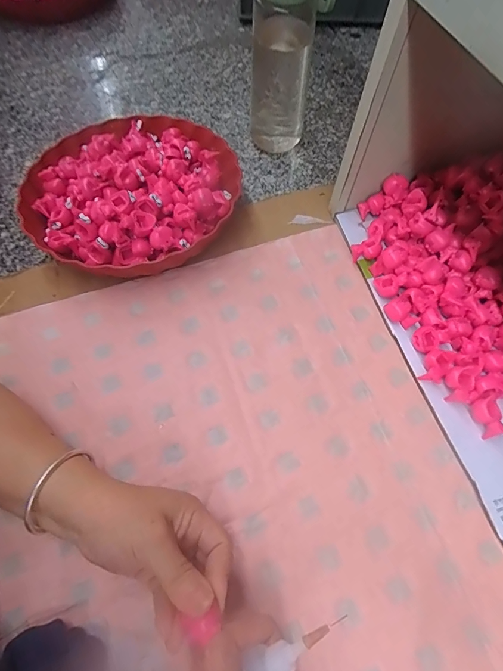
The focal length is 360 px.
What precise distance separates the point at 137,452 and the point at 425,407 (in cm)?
27.0

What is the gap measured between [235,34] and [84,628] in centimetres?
77.2

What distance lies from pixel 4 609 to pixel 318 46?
78.4 centimetres

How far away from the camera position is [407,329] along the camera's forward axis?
0.355 meters

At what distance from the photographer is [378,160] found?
36.3 cm

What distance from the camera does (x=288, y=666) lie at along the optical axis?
20.8 cm

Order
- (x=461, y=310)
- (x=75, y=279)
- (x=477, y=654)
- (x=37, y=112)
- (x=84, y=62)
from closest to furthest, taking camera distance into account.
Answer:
(x=477, y=654), (x=461, y=310), (x=75, y=279), (x=37, y=112), (x=84, y=62)

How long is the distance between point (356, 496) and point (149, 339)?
0.241m

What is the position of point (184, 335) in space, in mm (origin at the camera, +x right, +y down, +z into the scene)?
(-69, 0, 366)

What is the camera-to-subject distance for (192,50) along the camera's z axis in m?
0.565

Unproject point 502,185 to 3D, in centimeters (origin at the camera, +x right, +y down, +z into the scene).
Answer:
(24.5, -14.7, 34.9)

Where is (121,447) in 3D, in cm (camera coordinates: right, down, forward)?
(-11.6, 10.0, 31.9)

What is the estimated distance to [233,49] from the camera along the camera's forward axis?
1.843 feet

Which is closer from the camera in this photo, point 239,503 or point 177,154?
point 239,503

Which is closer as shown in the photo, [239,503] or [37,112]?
[239,503]

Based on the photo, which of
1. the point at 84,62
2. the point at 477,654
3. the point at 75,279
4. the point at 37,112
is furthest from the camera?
the point at 84,62

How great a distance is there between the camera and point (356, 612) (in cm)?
26.9

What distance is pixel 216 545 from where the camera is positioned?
0.247m

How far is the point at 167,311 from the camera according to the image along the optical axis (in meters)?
0.377

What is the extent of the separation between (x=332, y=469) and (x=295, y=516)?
0.051 metres

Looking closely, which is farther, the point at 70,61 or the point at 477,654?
the point at 70,61

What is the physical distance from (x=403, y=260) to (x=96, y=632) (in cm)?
41.1

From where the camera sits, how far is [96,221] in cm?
34.6
